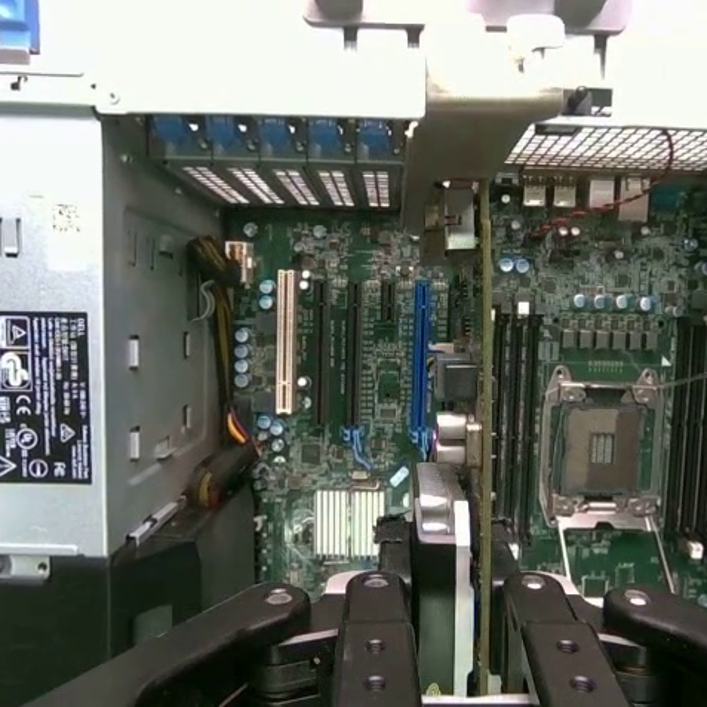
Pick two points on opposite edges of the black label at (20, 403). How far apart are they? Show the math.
Actual size ≈ 6.3 cm
Opposite edges: (18, 313), (22, 482)
Size in pixels = √((22 − 18)² + (482 − 313)²) = 169 px
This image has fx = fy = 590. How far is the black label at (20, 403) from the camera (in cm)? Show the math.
Depth = focal length × actual size ÷ size in pixels = 590 × 6.3 ÷ 169 = 22.0 cm
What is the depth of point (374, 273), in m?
0.358
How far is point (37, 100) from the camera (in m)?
0.204
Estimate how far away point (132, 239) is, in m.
0.236
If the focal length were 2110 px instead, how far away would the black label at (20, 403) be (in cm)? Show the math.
Depth = focal length × actual size ÷ size in pixels = 2110 × 6.3 ÷ 169 = 78.7 cm
